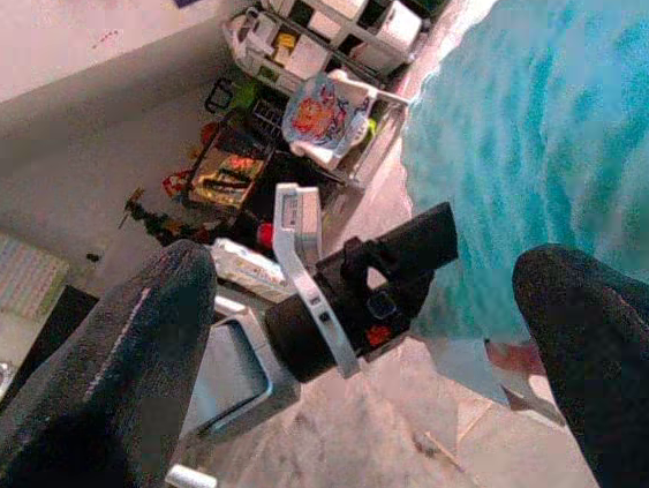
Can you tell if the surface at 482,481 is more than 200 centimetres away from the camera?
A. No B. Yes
A
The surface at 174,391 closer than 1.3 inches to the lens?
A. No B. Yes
A
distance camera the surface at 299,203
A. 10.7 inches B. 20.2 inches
A
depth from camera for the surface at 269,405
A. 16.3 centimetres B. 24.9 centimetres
B
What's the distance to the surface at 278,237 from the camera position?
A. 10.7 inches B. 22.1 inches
A
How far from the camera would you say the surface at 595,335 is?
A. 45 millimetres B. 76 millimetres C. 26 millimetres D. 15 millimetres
B
